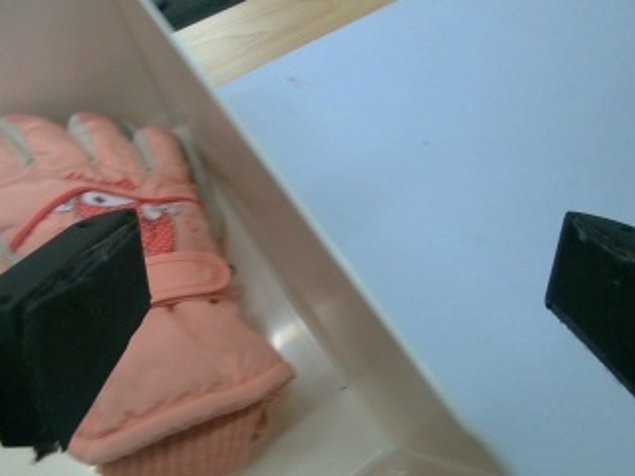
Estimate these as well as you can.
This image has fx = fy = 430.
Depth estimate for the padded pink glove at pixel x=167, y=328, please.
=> About 17.0 cm.
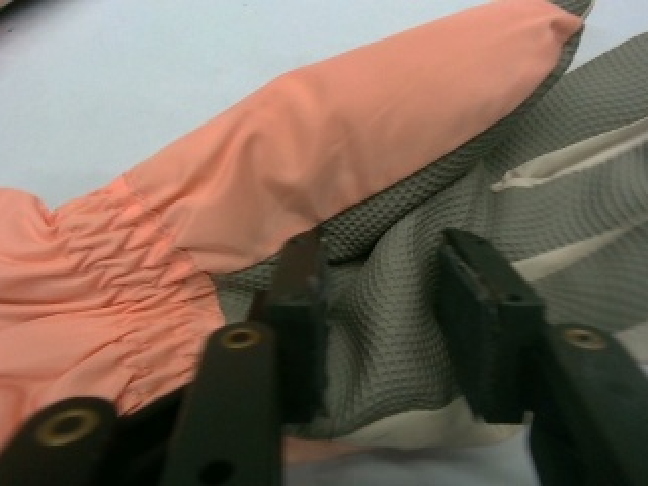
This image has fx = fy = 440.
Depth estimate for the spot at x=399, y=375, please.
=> About 8.8 cm.
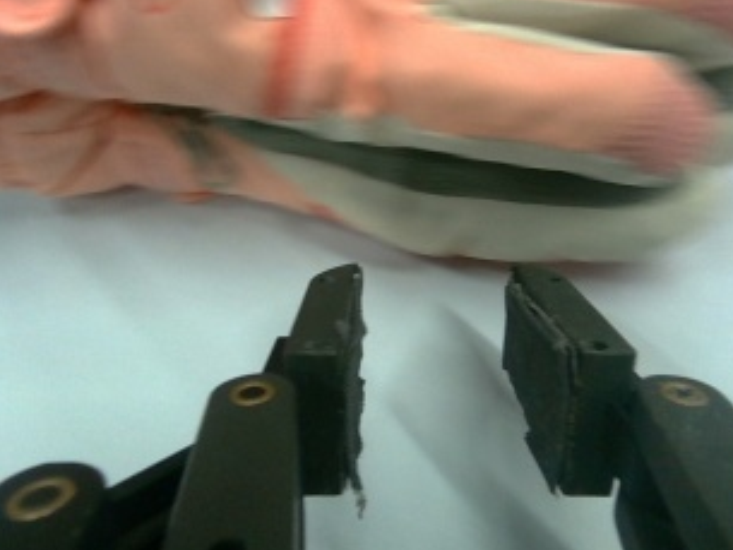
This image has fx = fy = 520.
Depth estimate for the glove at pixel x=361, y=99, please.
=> About 10.2 cm.
